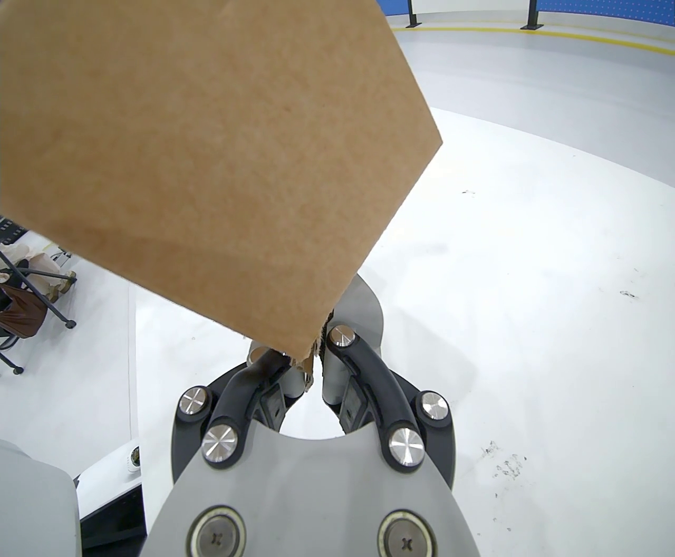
In this image, the depth of the surface at x=506, y=87 is roughly 1.413 meters.
In this image, the depth of the surface at x=173, y=411 is roughly 0.274 meters.
In this image, the depth of the surface at x=121, y=420 is roughly 1.099 meters.
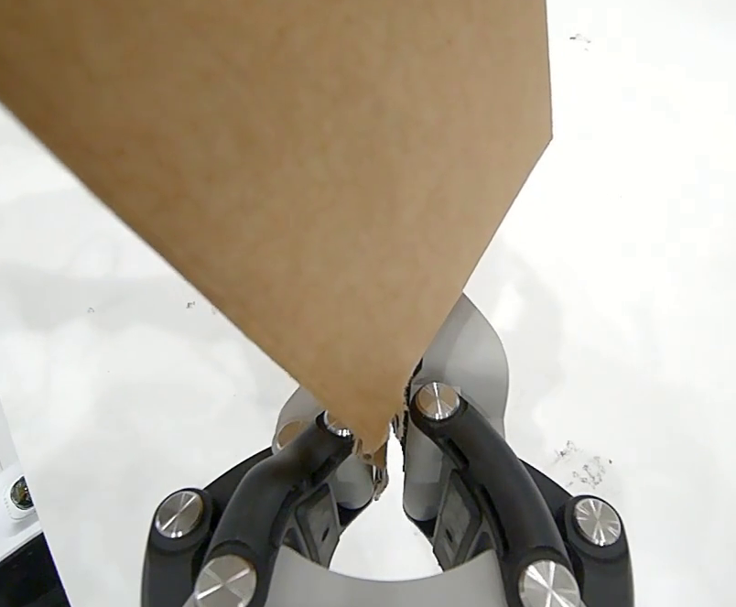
In this image, the depth of the surface at x=427, y=594 is roughly 0.061 meters.
In this image, the depth of the surface at x=241, y=405 is roughly 0.269 meters.
In this image, the depth of the surface at x=251, y=384 is roughly 0.271 meters.
